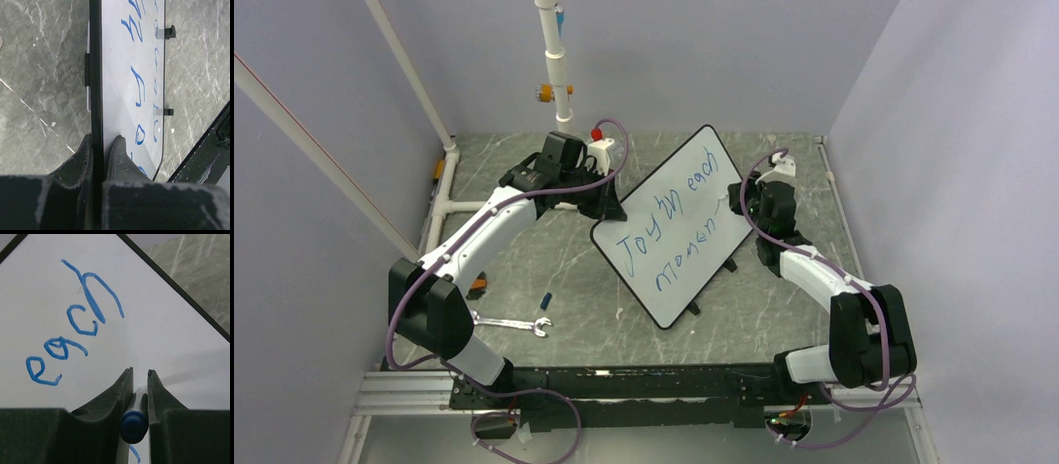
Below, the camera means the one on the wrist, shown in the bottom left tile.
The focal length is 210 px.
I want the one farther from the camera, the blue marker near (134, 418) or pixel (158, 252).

Pixel (158, 252)

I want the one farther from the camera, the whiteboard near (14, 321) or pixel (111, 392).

The whiteboard near (14, 321)

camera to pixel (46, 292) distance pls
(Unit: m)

Approx. 0.189 m

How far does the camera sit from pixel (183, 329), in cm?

Approx. 19.2 cm

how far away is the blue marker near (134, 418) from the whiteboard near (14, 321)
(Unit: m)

Approx. 0.152 m

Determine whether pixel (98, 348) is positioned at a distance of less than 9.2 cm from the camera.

No

